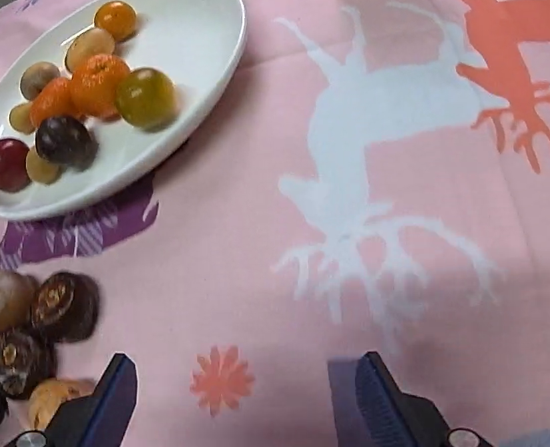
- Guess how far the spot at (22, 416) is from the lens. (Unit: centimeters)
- Approx. 18.7 cm
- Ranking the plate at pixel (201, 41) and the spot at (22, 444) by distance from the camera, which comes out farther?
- The plate at pixel (201, 41)
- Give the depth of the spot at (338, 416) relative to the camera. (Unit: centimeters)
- Approx. 16.2 cm
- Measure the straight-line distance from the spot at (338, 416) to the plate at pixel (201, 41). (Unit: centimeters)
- Approx. 27.2 cm
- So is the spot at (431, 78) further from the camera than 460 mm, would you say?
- No
